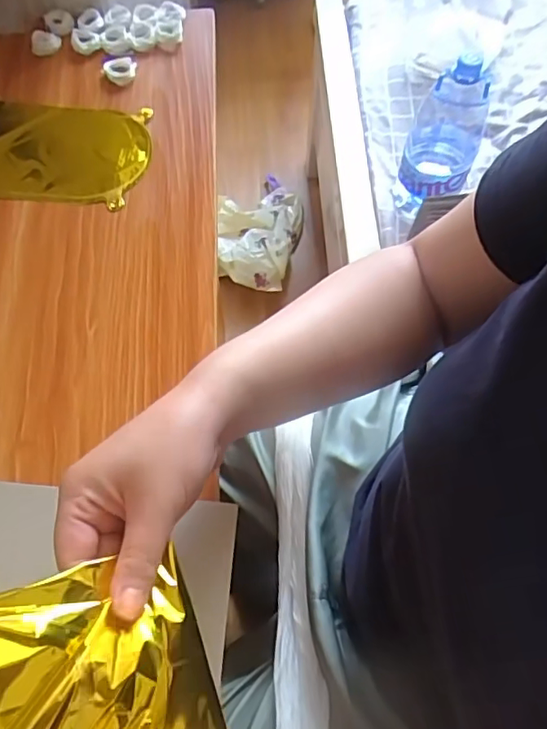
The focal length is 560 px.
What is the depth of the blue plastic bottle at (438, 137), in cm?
81.6
